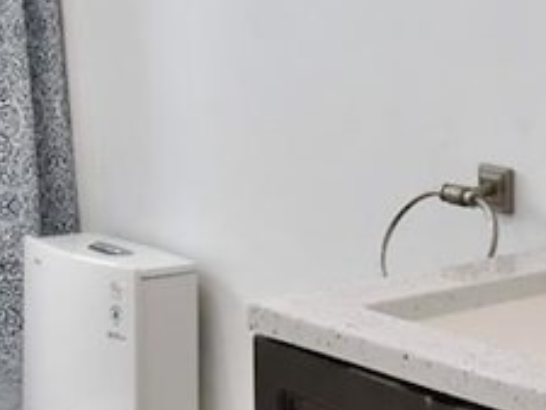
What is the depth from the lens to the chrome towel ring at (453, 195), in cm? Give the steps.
Edge pixels: (383, 230), (515, 210)
Physical size across the view ~ 18.4 cm
Apparent size = sqrt((515 - 383)**2 + (230 - 210)**2) = 134 px
Focal length ~ 1920 px
Distance = focal length * physical size / apparent size = 1920 * 18.4 / 134 = 263.6 cm
